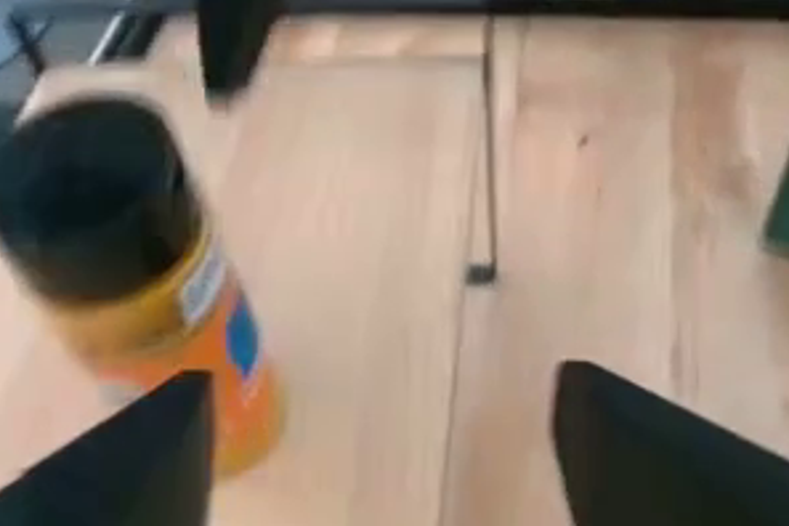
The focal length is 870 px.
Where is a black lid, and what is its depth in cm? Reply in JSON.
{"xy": [83, 195], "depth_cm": 17.3}
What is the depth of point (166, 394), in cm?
9.5
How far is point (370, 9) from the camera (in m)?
0.607
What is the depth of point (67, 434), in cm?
27.0
